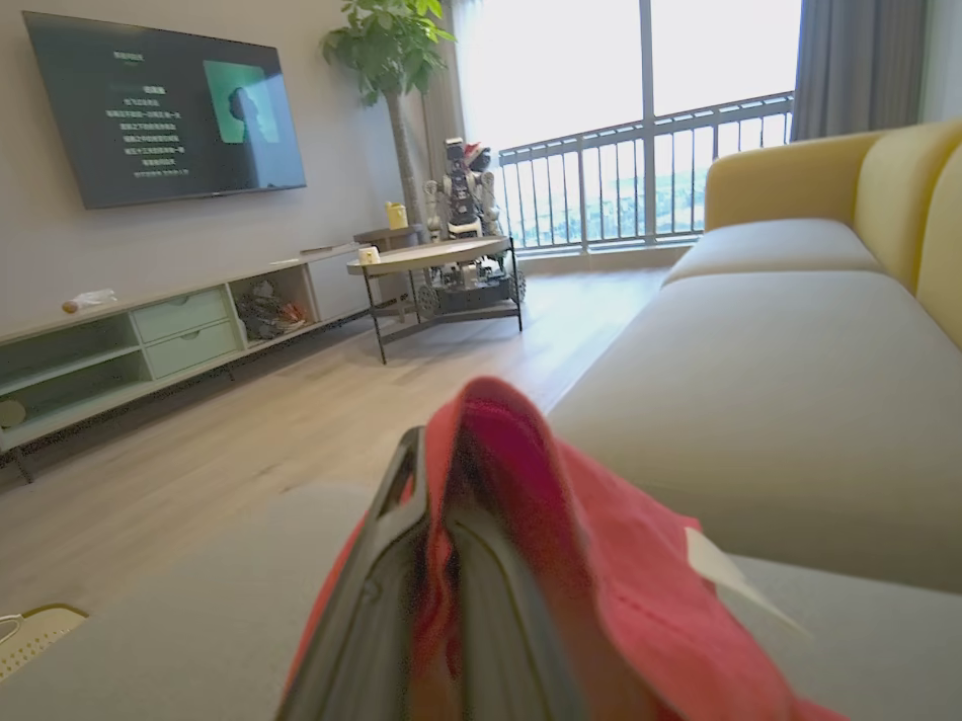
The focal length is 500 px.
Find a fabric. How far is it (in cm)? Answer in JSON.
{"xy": [782, 403], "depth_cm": 62.7}
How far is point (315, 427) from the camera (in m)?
1.794
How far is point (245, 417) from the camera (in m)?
2.018
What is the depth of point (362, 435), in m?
1.660
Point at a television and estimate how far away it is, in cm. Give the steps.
Position in the image: (170, 104)
Edges: (157, 29), (174, 199)
Span in the image = √((174 − 157)² + (199 − 29)²) = 171 px
Physical span ≈ 75.3 cm
Depth = focal length × physical span / span in the image = 500 × 75.3 / 171 = 220.2 cm
